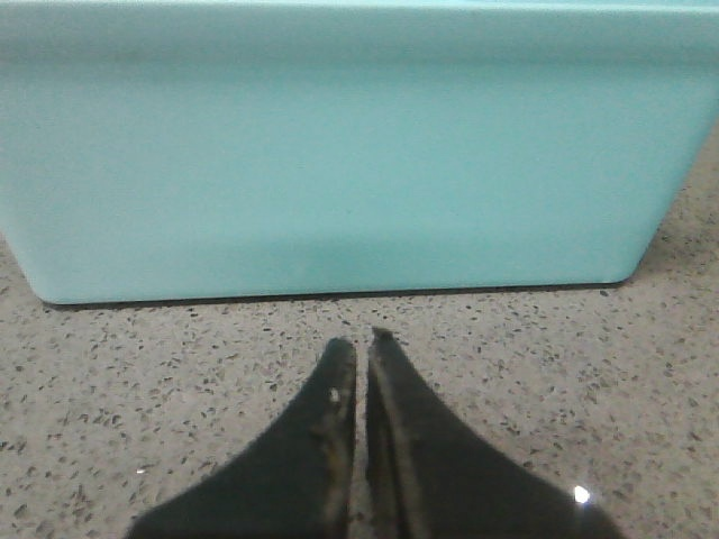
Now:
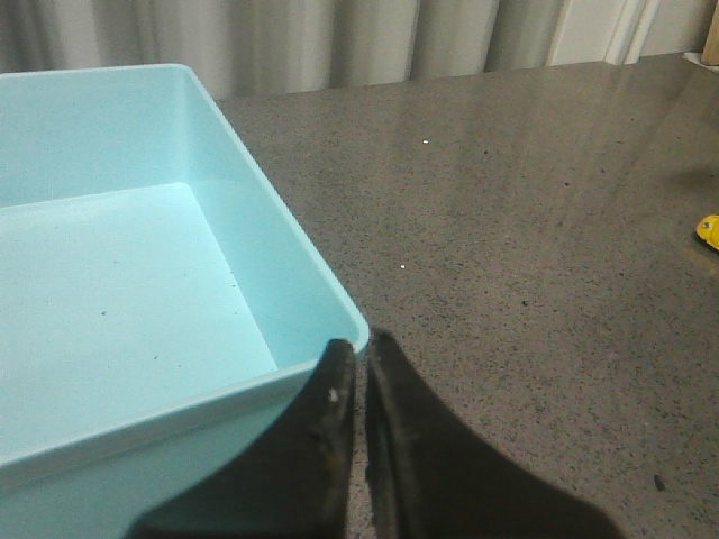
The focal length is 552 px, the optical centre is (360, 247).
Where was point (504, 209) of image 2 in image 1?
out of view
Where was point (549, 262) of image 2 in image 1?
out of view
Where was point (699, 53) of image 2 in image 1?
out of view
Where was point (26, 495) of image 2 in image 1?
[358, 84]
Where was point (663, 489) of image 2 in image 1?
out of view
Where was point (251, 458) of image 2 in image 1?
on the gripper
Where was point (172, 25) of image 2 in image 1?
out of view
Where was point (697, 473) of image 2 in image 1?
out of view
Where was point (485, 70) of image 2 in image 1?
out of view
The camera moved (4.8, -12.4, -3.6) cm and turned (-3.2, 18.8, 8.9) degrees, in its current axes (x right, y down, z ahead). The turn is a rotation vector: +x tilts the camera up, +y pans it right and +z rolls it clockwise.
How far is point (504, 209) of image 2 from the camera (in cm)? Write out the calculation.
Same point in image 1: out of view, so can't triangulate
Depth by eye ≈ 51.3 cm
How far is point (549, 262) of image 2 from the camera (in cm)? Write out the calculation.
Same point in image 1: out of view, so can't triangulate
Depth by eye ≈ 45.4 cm
